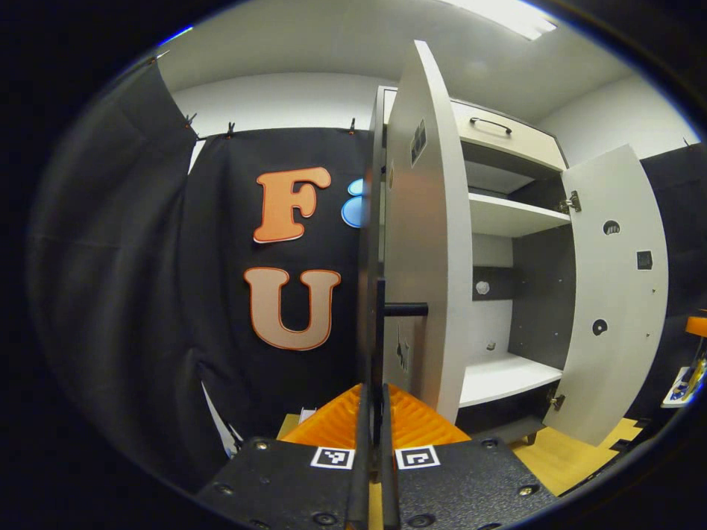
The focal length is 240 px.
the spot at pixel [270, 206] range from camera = 12.2 in
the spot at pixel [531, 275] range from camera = 9.0 in
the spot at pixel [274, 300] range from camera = 11.8 in
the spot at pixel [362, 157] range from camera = 13.1 in
